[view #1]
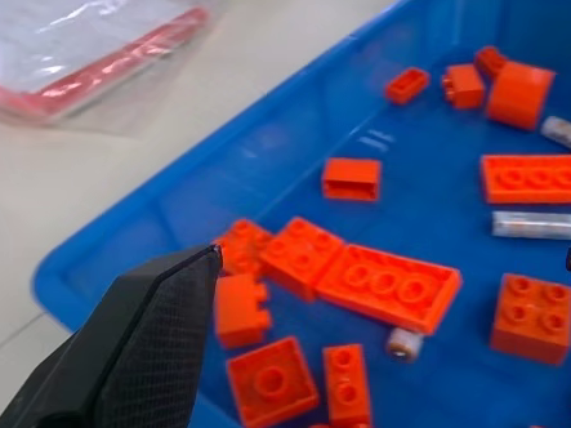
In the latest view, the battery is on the right.
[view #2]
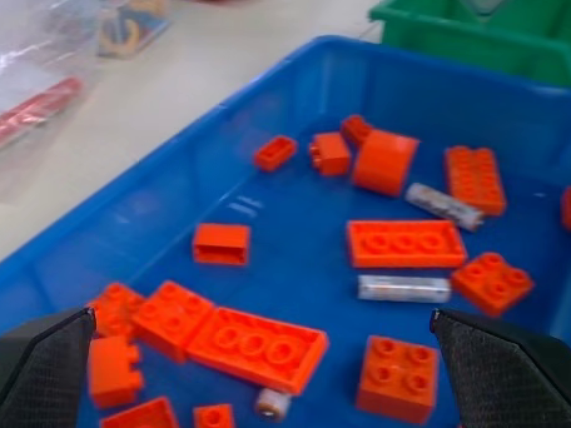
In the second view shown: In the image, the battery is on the right.
